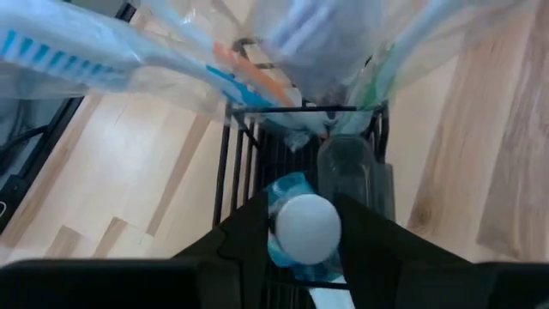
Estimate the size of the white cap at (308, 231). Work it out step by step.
Real size ≈ 2.1 cm
Endpoints: (308, 195), (308, 263)
Size in pixels = 263 - 195 = 68 px
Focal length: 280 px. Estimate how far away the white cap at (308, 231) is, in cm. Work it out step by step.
Distance from the camera = focal length * real size / size in pixels = 280 * 2.1 / 68 = 8.6 cm
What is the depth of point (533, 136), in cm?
19.7
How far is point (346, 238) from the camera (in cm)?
8.5
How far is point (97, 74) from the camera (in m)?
0.071
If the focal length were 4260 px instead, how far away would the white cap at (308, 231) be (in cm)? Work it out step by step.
Distance from the camera = focal length * real size / size in pixels = 4260 * 2.1 / 68 = 131.6 cm
